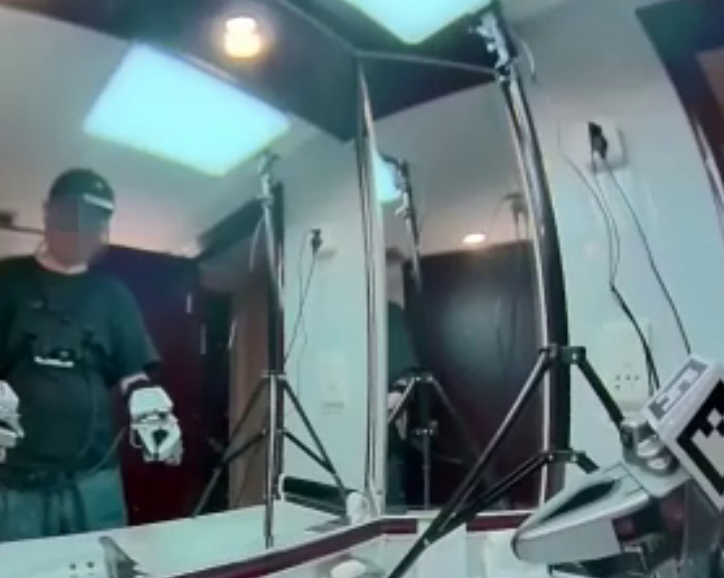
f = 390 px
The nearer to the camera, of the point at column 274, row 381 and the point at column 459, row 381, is the point at column 274, row 381.
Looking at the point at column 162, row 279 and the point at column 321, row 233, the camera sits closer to the point at column 321, row 233.
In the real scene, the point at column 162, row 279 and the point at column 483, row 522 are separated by 178.1 centimeters, point to point.
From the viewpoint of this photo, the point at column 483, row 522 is 67.8 centimeters away.
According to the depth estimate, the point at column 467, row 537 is 65.2 centimeters from the camera.
